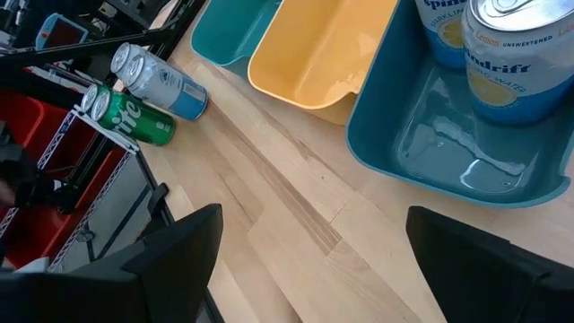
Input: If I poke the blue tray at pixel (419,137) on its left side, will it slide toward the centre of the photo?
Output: no
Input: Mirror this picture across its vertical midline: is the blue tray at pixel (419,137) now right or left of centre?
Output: left
